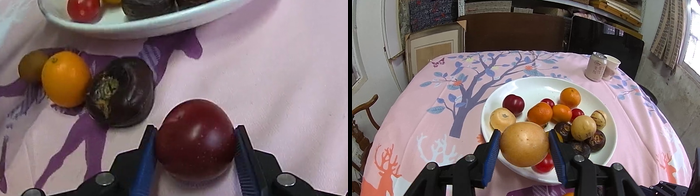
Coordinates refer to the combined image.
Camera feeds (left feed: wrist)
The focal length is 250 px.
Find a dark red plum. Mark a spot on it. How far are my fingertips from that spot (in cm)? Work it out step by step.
Where the fingertips would meet: at (198, 138), depth ≈ 12.9 cm
Dark red plum: at (195, 143), depth ≈ 10.3 cm
Forward = object depth − fingertip depth = 10.3 − 12.9 = -2.6 cm
Right of the fingertips ≈ -0.2 cm
Down from the fingertips ≈ -0.5 cm
Total distance = √(forward² + right² + down²) = √((-2.6)² + (-0.2)² + (-0.5)²) = 2.7 cm
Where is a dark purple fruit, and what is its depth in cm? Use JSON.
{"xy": [120, 92], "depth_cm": 13.9}
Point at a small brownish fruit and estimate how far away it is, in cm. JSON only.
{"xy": [33, 66], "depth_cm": 16.5}
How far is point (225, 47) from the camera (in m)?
0.18
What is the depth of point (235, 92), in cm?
15.4
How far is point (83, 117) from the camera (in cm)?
15.4
